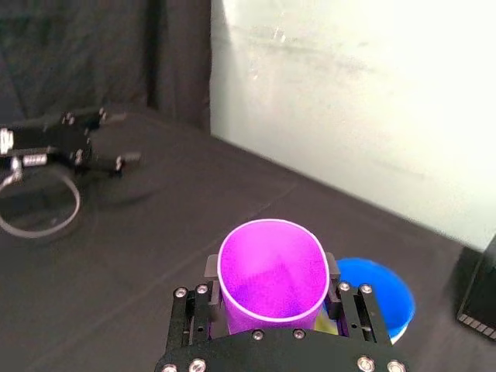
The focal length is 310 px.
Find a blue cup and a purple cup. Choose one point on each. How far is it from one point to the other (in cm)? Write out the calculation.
Blue cup: at (393, 294), depth ≈ 22.7 cm
Purple cup: at (273, 267), depth ≈ 19.6 cm
Gap across the image ≈ 9.7 cm
Depth gap = 22.7 - 19.6 = 3.1 cm
Distance = sqrt(gap across the image^2 + depth gap^2) = sqrt(9.7^2 + 3.1^2) = 10.2 cm
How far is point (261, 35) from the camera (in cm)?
81.5
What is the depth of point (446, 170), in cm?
62.2
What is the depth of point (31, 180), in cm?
47.9
